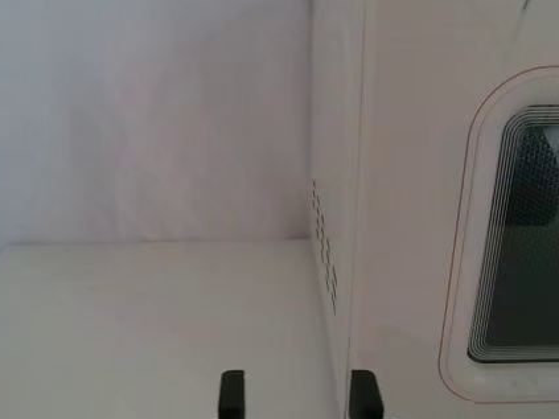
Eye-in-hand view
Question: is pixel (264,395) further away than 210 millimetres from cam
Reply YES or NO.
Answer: YES.

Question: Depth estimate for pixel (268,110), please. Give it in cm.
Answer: 48.9 centimetres.

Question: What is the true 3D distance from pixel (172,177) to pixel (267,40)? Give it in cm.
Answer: 16.0 centimetres.

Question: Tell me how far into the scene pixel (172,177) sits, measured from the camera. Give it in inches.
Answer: 20.2 inches.

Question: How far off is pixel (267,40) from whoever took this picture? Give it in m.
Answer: 0.464 metres.

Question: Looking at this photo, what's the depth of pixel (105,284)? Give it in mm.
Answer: 464 millimetres.

